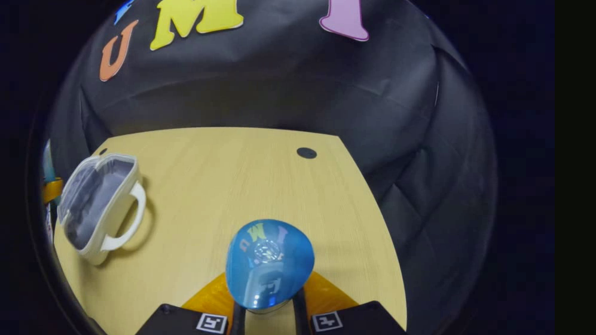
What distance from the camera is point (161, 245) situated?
22.8cm

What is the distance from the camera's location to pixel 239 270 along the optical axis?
7.7 cm

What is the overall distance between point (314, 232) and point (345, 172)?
22.2 cm

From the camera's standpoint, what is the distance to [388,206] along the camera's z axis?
90.3 centimetres

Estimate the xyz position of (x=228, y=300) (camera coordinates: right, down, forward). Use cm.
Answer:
(-3.3, 7.6, 7.3)

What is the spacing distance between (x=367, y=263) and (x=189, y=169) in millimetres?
418

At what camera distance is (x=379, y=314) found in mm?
58

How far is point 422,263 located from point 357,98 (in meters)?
0.826

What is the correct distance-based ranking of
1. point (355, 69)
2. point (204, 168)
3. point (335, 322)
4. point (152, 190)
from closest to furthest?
1. point (335, 322)
2. point (152, 190)
3. point (204, 168)
4. point (355, 69)

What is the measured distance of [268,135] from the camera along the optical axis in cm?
58.0

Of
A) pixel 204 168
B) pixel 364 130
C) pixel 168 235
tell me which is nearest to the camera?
pixel 168 235

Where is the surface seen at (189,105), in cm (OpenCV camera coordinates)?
(-34.8, -25.5, 56.6)

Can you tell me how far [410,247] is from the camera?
0.758 metres

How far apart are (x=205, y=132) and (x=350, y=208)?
1.581ft

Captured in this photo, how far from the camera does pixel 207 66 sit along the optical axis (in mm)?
486

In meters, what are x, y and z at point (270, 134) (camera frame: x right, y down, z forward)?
(-0.080, -0.118, 0.589)

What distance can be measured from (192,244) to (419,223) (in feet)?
2.877

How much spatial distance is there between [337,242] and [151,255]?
304 millimetres

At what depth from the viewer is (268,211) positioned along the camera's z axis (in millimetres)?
330

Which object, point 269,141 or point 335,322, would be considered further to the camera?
point 269,141

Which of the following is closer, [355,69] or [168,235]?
[168,235]

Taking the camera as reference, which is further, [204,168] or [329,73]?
[329,73]

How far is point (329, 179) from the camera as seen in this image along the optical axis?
442 millimetres
